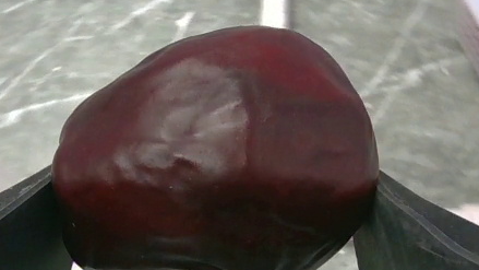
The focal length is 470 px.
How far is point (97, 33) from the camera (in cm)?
49.0
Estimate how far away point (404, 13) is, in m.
0.484
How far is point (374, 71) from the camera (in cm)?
45.5
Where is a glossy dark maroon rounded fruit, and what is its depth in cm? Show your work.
Location: (201, 124)
Edges: (57, 196), (373, 135)
Size in pixels = √((373 - 57)² + (196 - 135)²) = 322 px
Physical size ≈ 7.7 cm
Distance = focal length · physical size / size in pixels = 470 · 7.7 / 322 = 11.2 cm
